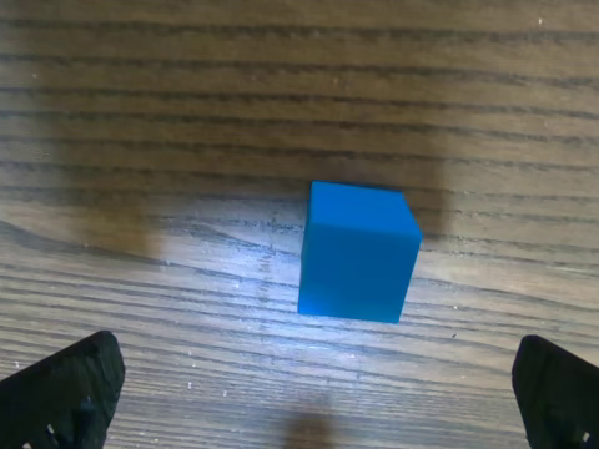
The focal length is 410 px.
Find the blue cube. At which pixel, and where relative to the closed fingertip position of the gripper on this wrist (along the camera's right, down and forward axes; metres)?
(356, 250), offset (0.008, -0.026, -0.005)

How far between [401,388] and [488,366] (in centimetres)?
3.2

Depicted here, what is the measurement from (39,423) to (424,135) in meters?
0.108

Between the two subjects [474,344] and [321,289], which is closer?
[321,289]

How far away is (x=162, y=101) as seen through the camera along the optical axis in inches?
4.27

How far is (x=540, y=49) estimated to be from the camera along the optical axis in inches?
4.02

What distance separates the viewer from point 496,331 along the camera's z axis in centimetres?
13.6

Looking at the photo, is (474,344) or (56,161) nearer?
(56,161)

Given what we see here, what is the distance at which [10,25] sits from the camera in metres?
0.102

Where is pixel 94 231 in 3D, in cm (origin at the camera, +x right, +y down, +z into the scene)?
(-6.1, 0.2, 12.4)

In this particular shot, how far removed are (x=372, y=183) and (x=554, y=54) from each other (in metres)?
0.057

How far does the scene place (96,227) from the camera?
4.87 inches

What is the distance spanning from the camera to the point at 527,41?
10.2 centimetres

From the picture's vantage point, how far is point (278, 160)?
114mm

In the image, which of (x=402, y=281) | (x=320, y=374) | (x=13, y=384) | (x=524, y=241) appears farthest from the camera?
(x=320, y=374)

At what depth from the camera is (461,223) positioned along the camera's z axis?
12.1 cm

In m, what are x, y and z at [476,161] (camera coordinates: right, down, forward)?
(0.051, -0.018, 0.115)

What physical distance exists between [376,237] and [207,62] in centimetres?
6.1
